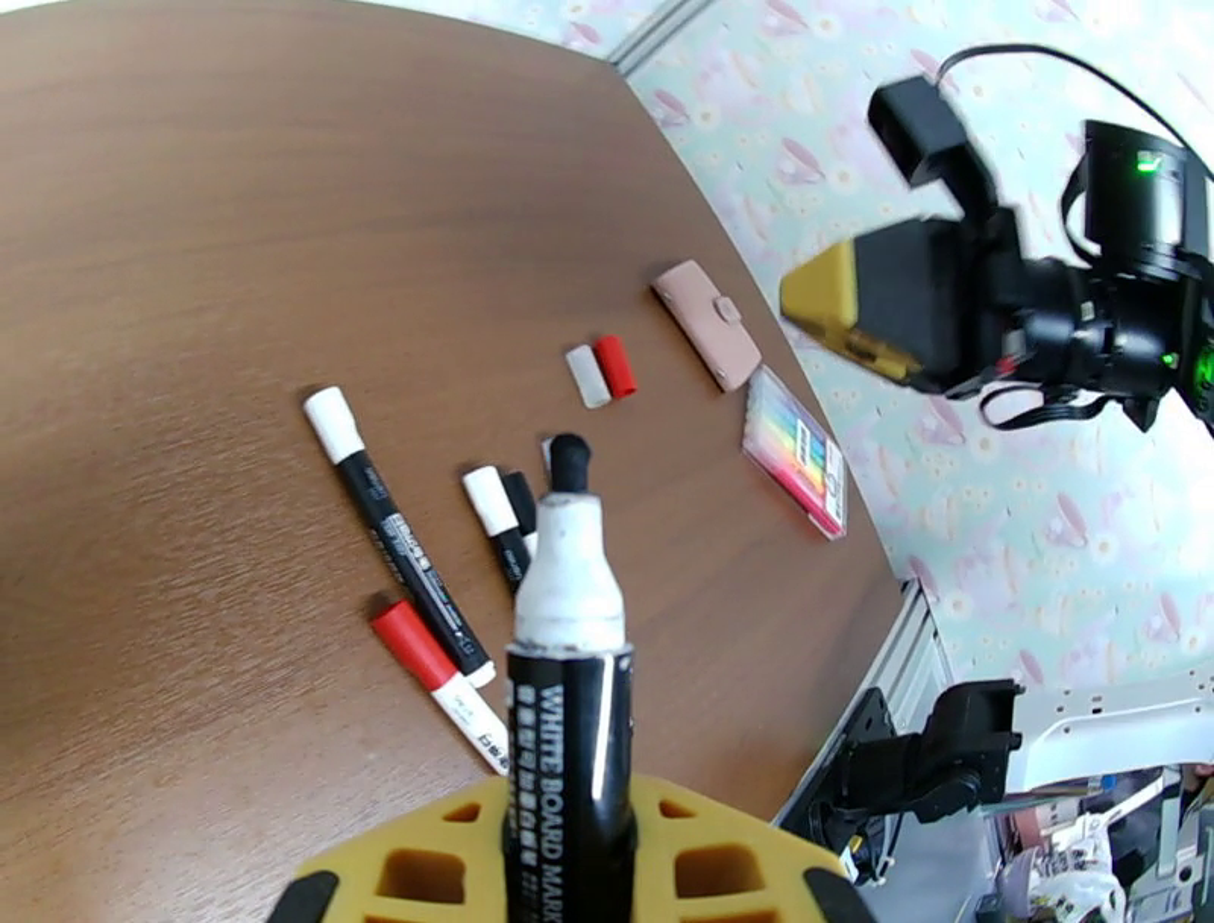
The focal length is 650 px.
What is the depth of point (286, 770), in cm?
20.5
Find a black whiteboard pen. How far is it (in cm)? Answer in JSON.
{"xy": [569, 712], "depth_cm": 6.7}
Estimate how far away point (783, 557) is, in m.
0.468
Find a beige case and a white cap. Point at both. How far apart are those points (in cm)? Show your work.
Beige case: at (709, 325), depth ≈ 49.2 cm
White cap: at (336, 427), depth ≈ 26.0 cm
Gap across the image ≈ 23.1 cm
Depth gap = 49.2 − 26.0 = 23.2 cm
Distance = √(gap across the image² + depth gap²) = √(23.1² + 23.2²) = 32.7 cm
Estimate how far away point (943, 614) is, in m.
0.635
